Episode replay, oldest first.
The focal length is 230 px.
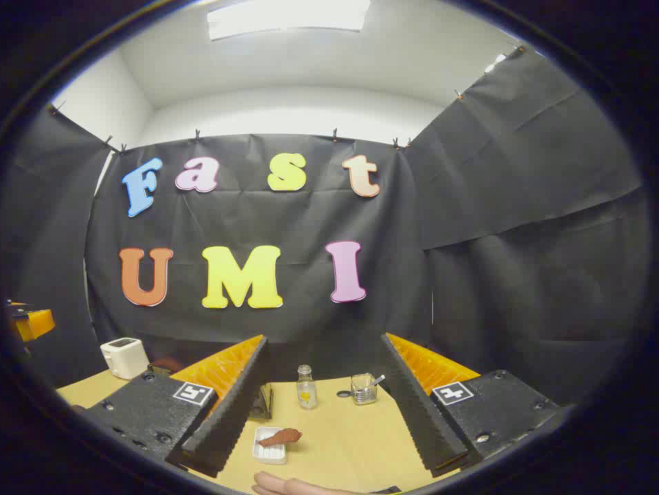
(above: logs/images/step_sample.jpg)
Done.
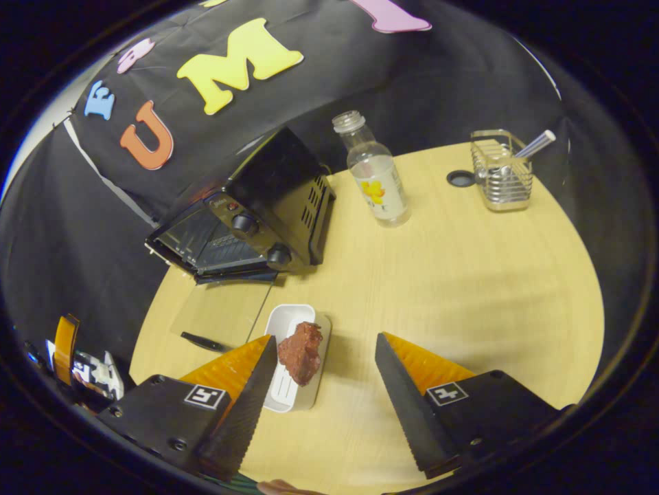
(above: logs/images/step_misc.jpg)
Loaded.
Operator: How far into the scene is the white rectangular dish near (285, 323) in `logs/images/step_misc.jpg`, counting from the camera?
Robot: ~11.4 inches
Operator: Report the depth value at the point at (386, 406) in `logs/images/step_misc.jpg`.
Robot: ~6.7 inches
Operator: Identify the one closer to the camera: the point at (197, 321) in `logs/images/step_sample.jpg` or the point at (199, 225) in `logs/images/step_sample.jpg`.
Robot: the point at (197, 321) in `logs/images/step_sample.jpg`
